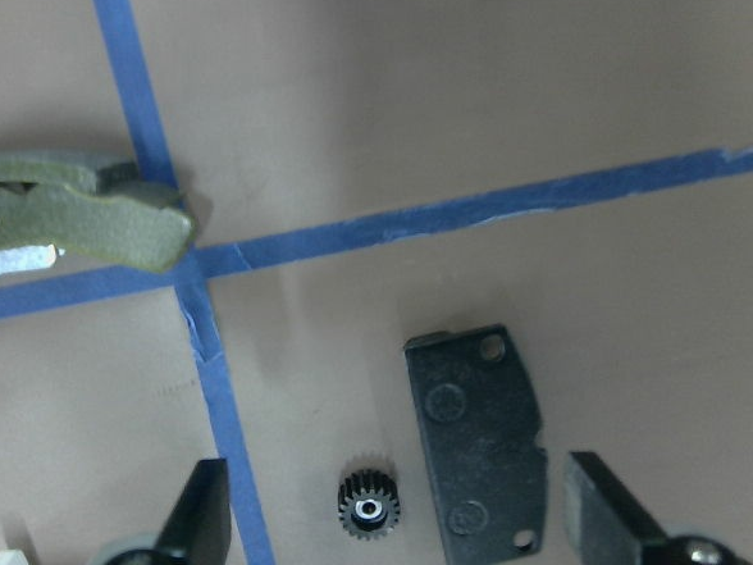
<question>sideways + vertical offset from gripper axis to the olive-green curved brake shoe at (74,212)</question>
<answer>Aligning the claw with the olive-green curved brake shoe at (74,212) in the gripper frame takes 8.8 cm to the left and 7.0 cm up.</answer>
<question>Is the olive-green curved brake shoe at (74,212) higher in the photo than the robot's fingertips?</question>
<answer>Yes.</answer>
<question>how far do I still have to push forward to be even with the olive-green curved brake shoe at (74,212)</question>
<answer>Roughly 1.2 cm.</answer>
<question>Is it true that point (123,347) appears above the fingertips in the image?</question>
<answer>Yes.</answer>
